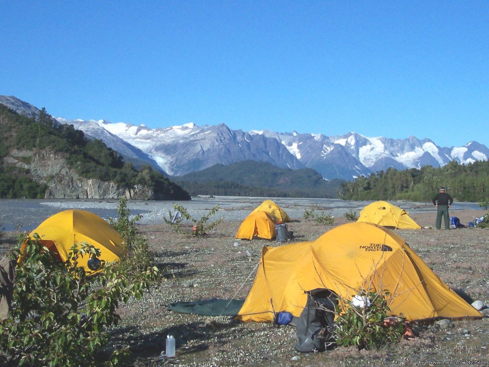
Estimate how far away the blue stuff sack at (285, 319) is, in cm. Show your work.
Edges: (276, 317), (293, 317)
Physical size ≈ 31.7 cm
Apparent size = 293 − 276 = 17 px
Focal length ≈ 500 px
Distance from the camera = focal length × physical size / apparent size = 500 × 31.7 / 17 = 932.4 cm
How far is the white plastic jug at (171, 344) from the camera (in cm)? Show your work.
Edges: (170, 335), (170, 357)
Physical size ≈ 33.1 cm
Apparent size = 357 − 335 = 22 px
Distance from the camera = focal length × physical size / apparent size = 500 × 33.1 / 22 = 752.3 cm
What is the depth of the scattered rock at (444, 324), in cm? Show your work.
Edges: (435, 323), (452, 323)
Physical size ≈ 29.8 cm
Apparent size = 452 − 435 = 17 px
Distance from the camera = focal length × physical size / apparent size = 500 × 29.8 / 17 = 876.5 cm
